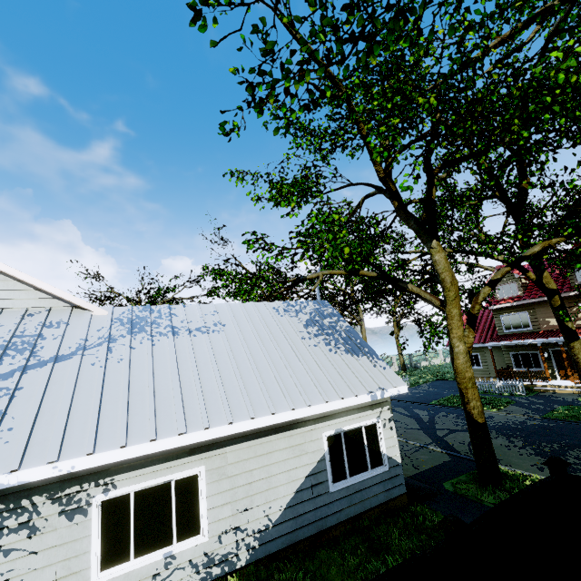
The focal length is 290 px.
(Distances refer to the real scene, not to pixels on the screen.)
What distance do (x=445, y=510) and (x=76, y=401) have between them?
9.48 metres

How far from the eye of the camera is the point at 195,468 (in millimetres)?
6141

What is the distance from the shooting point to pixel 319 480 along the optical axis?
286 inches

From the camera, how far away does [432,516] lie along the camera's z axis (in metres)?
7.44

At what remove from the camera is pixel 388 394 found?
8.23 m

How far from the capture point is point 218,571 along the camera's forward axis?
5.90 m

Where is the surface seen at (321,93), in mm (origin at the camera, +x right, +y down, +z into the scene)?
(471, -2968, 4367)

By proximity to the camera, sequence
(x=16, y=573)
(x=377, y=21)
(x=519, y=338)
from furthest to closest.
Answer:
(x=519, y=338), (x=16, y=573), (x=377, y=21)

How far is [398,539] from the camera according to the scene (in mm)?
6738

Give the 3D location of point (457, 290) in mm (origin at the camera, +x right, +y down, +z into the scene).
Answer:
(5430, 15, 9469)

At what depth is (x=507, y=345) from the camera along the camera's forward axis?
23484mm

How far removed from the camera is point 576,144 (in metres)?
9.14

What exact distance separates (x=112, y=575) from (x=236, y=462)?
2.68 metres

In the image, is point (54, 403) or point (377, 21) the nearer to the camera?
point (377, 21)

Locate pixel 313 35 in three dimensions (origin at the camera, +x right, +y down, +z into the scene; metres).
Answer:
(0.31, -3.37, 3.85)

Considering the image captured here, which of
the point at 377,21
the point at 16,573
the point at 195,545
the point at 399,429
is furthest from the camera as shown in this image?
the point at 399,429

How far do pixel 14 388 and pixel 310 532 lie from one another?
715 centimetres

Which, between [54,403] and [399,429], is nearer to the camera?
[54,403]

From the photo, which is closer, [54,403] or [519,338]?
[54,403]

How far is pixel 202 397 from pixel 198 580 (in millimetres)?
3407

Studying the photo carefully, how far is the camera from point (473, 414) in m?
8.94

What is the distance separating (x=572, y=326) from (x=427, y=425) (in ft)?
29.6

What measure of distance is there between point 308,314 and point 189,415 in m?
5.73
